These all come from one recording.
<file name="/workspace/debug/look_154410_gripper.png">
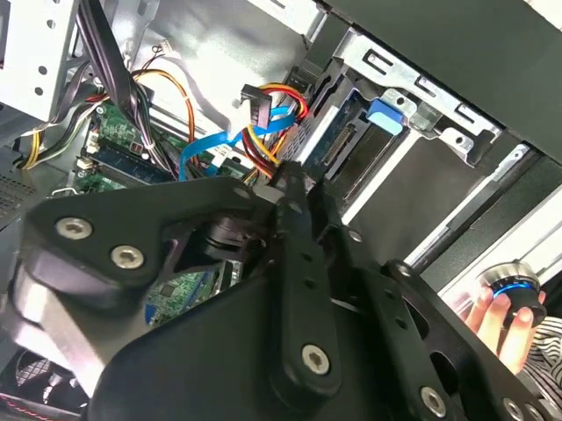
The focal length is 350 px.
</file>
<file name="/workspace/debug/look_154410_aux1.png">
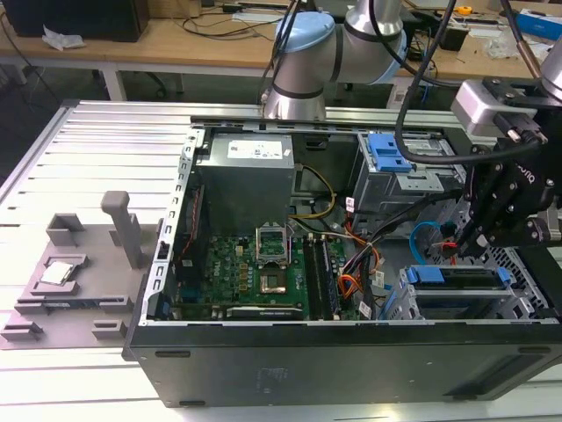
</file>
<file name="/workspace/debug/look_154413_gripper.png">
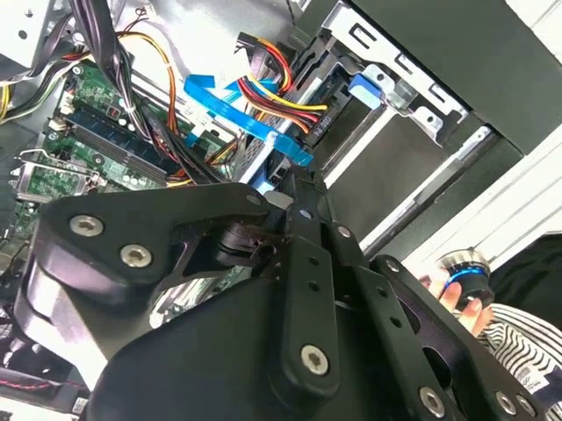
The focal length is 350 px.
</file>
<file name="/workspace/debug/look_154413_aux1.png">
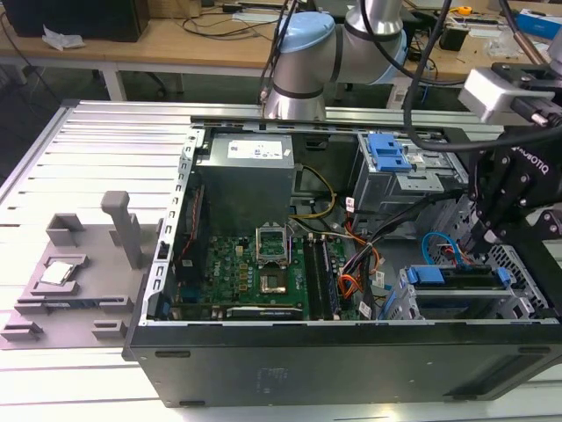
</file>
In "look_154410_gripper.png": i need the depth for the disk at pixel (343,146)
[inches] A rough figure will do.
7 inches
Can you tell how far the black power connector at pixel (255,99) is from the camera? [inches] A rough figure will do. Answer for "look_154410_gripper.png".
7 inches
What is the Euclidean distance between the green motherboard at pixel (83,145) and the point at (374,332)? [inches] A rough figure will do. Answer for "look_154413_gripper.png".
13 inches
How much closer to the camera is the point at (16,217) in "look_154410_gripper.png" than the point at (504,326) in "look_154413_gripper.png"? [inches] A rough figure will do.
17 inches
